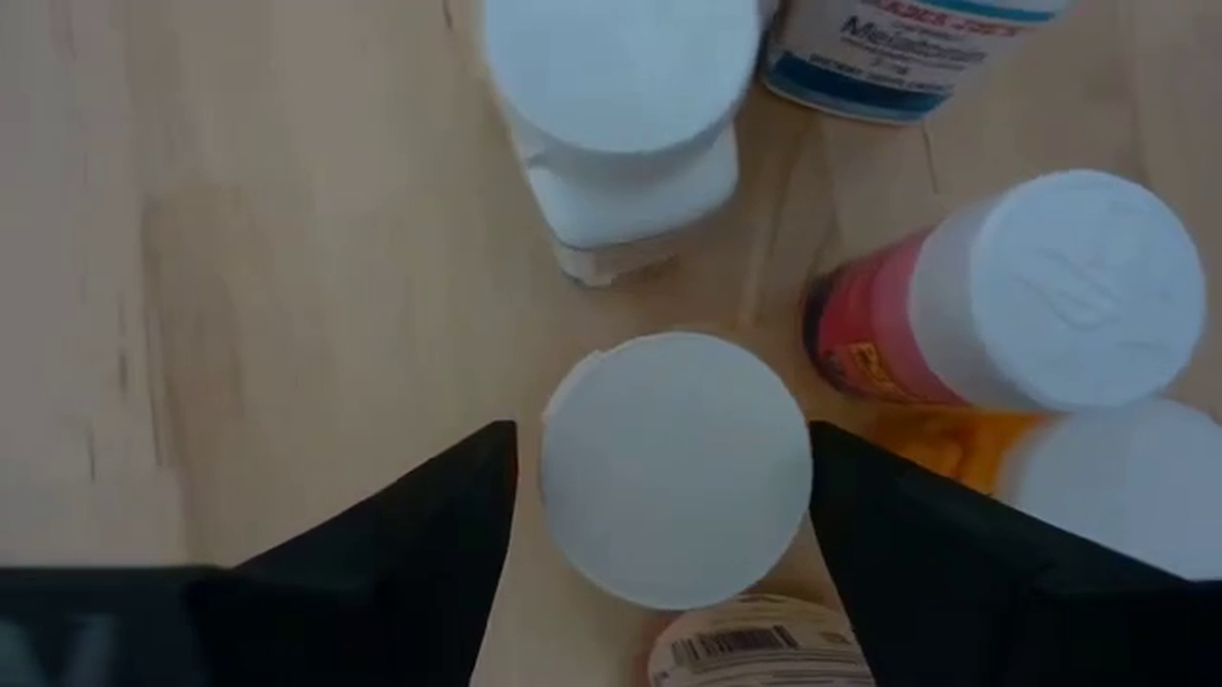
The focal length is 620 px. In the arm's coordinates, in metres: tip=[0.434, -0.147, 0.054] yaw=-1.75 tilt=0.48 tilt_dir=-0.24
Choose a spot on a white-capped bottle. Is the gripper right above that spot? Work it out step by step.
White-capped bottle: at (673, 464)
Going straight down, the gripper lands at: (672, 456)
Error right in the image ≈ -0.001 m
Error up in the image ≈ 0.000 m
Image right, in the arm's axes = (cos(yaw), sin(yaw)) = (cos(-1.75), sin(-1.75)) = (-0.178, -0.984)
Image up, in the arm's axes = (-sin(yaw), cos(yaw)) = (0.984, -0.178)
Move = error right × image right + error up × image up = -0.001 × (-0.178, -0.984) + 0.000 × (0.984, -0.178) = (0.000, 0.001) m
Goal = tip + move = (0.434, -0.147) + (0.000, 0.001) = (0.434, -0.146) m
Distance to move = √(0.000² + 0.001²) = 0.001 m
Lined up (within 0.02 m)? 0.001 < 0.02, so yes
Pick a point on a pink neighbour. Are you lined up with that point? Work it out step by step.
Pink neighbour: at (993, 308)
Going straight down, the gripper lands at: (672, 456)
Error right in the image ≈ 0.047 m
Error up in the image ≈ 0.023 m
Image right, in the arm's axes = (cos(yaw), sin(yaw)) = (cos(-1.75), sin(-1.75)) = (-0.178, -0.984)
Image up, in the arm's axes = (-sin(yaw), cos(yaw)) = (0.984, -0.178)
Move = error right × image right + error up × image up = 0.047 × (-0.178, -0.984) + 0.023 × (0.984, -0.178) = (0.014, -0.050) m
Goal = tip + move = (0.434, -0.147) + (0.014, -0.050) = (0.448, -0.197) m
Distance to move = √(0.014² + (-0.050)²) = 0.052 m
Lined up (within 0.02 m)? 0.052 ≥ 0.02, so no
